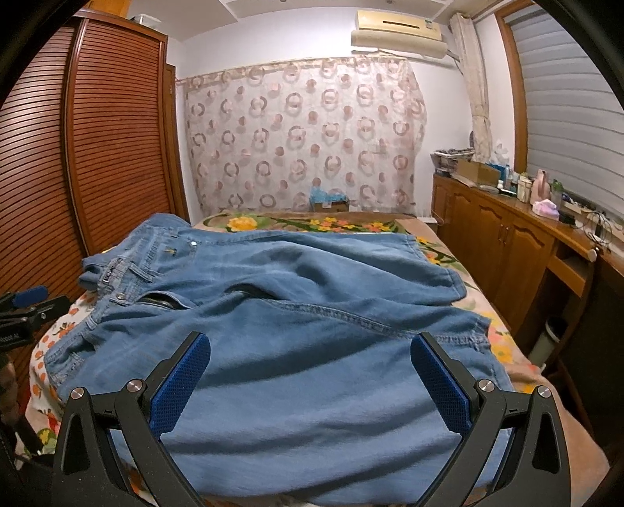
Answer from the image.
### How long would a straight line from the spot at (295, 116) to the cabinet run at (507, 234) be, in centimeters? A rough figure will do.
184 cm

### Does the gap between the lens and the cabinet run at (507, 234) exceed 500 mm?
yes

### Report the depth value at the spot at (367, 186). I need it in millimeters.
2004 mm

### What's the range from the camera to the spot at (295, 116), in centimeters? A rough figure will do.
180 cm

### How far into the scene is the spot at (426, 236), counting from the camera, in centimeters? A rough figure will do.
115 cm

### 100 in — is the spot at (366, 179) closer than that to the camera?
yes

